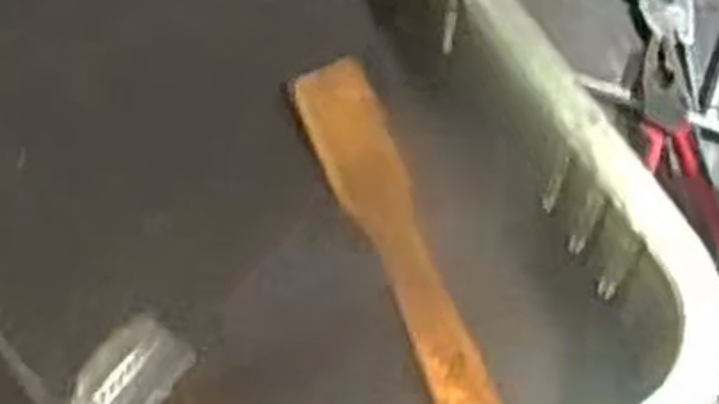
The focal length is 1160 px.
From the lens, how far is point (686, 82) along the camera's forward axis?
646mm

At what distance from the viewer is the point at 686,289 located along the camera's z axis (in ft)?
1.601

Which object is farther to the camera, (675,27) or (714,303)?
(675,27)

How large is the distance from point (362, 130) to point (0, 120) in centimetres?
23.8

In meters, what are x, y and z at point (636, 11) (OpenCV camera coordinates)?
(0.160, -0.110, 0.670)

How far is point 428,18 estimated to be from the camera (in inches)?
24.30

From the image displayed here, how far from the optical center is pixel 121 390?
54.5 cm

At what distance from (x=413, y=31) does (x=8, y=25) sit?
0.807 ft

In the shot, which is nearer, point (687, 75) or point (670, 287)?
point (670, 287)

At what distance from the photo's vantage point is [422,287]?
0.560 metres

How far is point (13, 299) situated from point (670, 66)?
40.5cm

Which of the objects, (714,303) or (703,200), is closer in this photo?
(714,303)

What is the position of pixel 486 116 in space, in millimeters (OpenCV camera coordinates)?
(66, -44, 595)

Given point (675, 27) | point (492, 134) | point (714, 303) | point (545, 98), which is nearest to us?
point (714, 303)

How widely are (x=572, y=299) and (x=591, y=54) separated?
0.571ft

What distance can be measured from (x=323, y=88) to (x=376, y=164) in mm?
50

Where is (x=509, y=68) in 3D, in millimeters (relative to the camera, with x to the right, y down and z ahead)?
(72, -64, 556)

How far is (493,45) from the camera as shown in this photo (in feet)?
1.846

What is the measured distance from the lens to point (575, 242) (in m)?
0.555

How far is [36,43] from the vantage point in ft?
2.294

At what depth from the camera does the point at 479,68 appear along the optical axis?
590mm

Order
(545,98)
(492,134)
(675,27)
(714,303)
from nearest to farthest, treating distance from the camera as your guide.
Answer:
(714,303) → (545,98) → (492,134) → (675,27)
